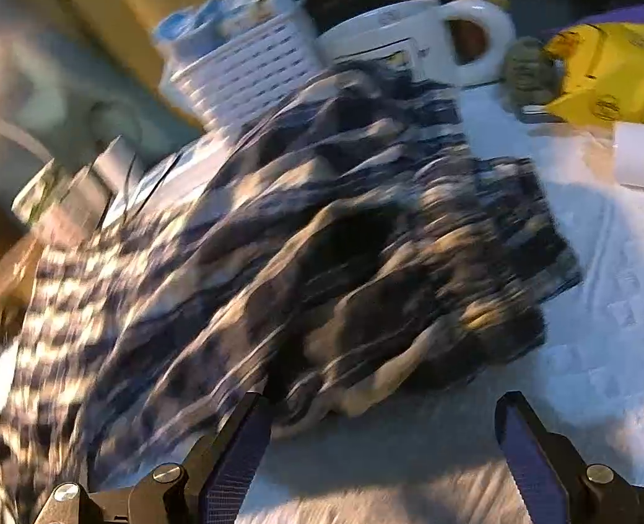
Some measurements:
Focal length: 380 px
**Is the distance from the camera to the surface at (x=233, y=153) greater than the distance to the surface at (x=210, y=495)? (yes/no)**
yes

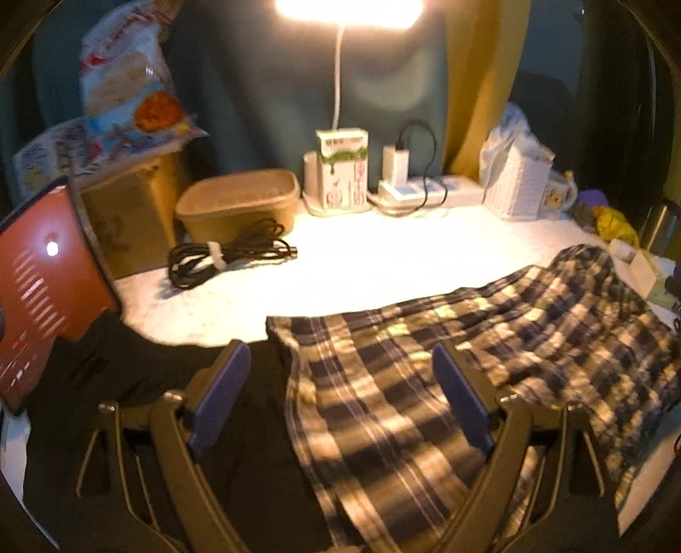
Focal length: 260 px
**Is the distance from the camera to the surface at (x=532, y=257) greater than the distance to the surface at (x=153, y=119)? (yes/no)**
yes

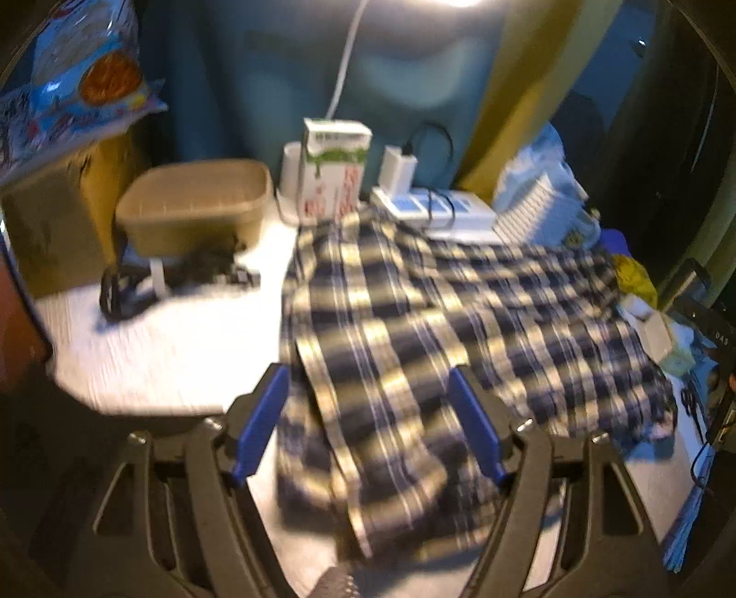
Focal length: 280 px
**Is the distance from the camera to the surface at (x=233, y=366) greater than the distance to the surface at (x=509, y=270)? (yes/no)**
no

